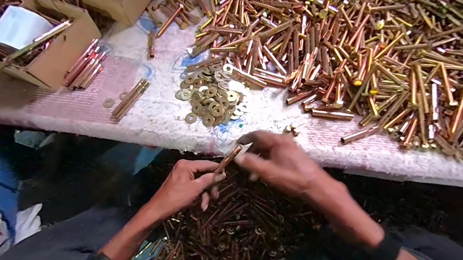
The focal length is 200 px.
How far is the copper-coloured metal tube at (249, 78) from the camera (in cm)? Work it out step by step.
Edge pixels: (232, 69), (266, 85)
Physical size: about 8.6 cm
Size in the image = sqrt((266 - 232)^2 + (85 - 69)^2) = 38 px
Distance from the camera = focal length * physical size / size in the image = 200 * 8.6 / 38 = 45.3 cm
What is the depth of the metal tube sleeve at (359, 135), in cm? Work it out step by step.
Edge pixels: (340, 141), (378, 128)
Physical size: about 8.1 cm
Size in the image = sqrt((378 - 340)^2 + (141 - 128)^2) = 40 px
Distance from the camera = focal length * physical size / size in the image = 200 * 8.1 / 40 = 40.5 cm
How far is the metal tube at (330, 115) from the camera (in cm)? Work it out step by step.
Edge pixels: (311, 112), (353, 117)
Physical size: about 9.0 cm
Size in the image = sqrt((353 - 311)^2 + (117 - 112)^2) = 42 px
Distance from the camera = focal length * physical size / size in the image = 200 * 9.0 / 42 = 42.9 cm
